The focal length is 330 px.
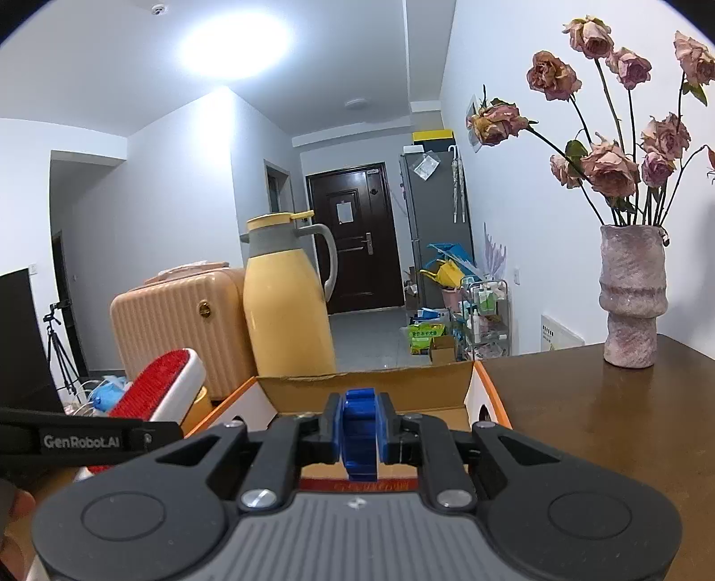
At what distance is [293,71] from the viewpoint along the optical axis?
2.40m

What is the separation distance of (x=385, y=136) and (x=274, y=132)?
5.219 feet

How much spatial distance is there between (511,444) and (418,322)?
2.88 meters

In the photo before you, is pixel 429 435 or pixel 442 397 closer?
pixel 429 435

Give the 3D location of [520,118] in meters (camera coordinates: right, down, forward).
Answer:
(0.204, -0.258, 0.325)

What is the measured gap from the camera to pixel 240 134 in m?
2.69

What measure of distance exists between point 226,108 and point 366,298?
3.18 m

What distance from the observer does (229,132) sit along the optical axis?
248.0 cm

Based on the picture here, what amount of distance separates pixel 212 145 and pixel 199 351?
2.76 meters

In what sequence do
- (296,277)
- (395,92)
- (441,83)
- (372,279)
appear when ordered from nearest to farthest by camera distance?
1. (296,277)
2. (441,83)
3. (395,92)
4. (372,279)

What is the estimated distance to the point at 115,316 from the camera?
0.54 meters

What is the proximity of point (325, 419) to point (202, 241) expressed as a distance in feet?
9.99

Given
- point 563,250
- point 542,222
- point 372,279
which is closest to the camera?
point 563,250

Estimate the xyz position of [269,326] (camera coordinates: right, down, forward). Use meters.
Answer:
(-0.140, 0.006, 0.513)

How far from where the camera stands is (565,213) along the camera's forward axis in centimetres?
100.9

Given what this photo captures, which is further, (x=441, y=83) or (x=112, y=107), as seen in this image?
(x=441, y=83)

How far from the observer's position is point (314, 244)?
4774 mm

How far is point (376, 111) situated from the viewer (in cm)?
364.4

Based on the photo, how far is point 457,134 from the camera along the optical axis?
2.55 metres

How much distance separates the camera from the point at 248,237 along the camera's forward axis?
52.2 centimetres

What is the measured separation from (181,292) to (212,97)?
2978 millimetres

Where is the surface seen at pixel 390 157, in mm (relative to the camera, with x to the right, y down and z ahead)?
(449, -2344, 4298)

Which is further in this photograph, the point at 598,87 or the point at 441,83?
the point at 441,83
